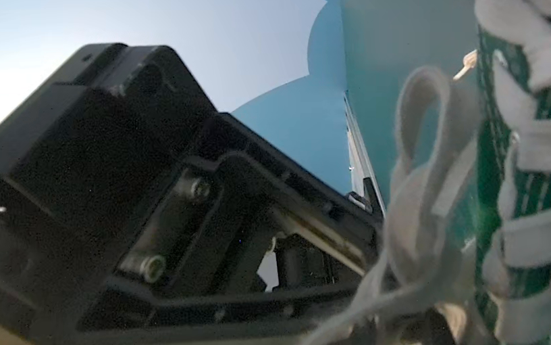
**How much farther away does the point at x=242, y=272 sit than the point at x=537, y=153?**
Approximately 75 mm.

**Which is further into the scene, the point at x=283, y=162 or the point at x=549, y=249?**
The point at x=283, y=162.

**am i right that the point at x=147, y=34 is further from camera than the point at x=167, y=264**
Yes.

**What's the range from the camera to the point at x=194, y=164?**
Approximately 138 mm.

**How far from the point at x=283, y=162 is the point at x=194, y=164?**
Approximately 24 mm.

**What is the true 3D distance from the point at x=537, y=153 to the point at x=549, y=249?**
Approximately 17 mm.

**How far from the point at x=242, y=272 is the point at x=167, y=264?**
Approximately 23 mm.

